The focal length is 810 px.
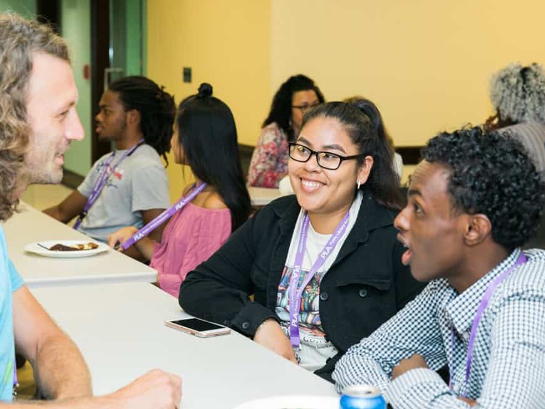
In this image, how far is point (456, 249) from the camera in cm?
155

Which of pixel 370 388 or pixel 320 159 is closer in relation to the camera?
pixel 370 388

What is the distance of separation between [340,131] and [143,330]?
0.78 m

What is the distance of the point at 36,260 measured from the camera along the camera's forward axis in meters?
2.87

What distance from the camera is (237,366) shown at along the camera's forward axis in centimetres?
176

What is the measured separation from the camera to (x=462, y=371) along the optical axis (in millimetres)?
1611

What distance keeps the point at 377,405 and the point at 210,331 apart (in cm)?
83

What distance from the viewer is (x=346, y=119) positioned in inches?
91.1

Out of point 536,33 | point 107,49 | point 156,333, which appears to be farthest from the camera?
point 107,49

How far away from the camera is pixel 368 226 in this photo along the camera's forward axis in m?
2.23

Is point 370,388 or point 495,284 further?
point 495,284

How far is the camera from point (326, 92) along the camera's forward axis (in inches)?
225

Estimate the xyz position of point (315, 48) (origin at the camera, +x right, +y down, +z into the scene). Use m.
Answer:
(0.30, -1.08, 5.63)

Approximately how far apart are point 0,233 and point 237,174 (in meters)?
2.03

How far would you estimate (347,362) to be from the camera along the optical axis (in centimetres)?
174

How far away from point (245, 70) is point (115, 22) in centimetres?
363

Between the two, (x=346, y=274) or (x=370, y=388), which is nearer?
(x=370, y=388)

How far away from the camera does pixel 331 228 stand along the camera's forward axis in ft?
7.61

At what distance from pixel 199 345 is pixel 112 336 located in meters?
0.23

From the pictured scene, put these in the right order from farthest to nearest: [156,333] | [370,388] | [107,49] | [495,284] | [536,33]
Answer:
[107,49], [536,33], [156,333], [495,284], [370,388]

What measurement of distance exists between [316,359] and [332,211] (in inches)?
16.6

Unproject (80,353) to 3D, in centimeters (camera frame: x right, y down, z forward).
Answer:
(-40, 31, 168)

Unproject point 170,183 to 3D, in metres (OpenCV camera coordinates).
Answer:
(-0.97, -0.20, 7.76)
